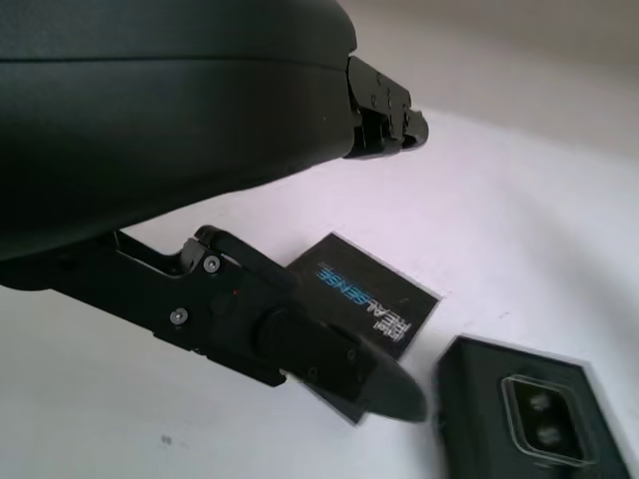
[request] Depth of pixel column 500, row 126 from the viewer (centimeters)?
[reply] 48 cm
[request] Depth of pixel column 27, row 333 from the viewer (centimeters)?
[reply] 22 cm
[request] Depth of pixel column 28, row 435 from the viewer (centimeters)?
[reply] 19 cm
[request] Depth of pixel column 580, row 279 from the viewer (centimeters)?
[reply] 33 cm
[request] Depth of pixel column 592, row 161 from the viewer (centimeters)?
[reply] 47 cm
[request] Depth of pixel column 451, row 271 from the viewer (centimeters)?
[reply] 31 cm
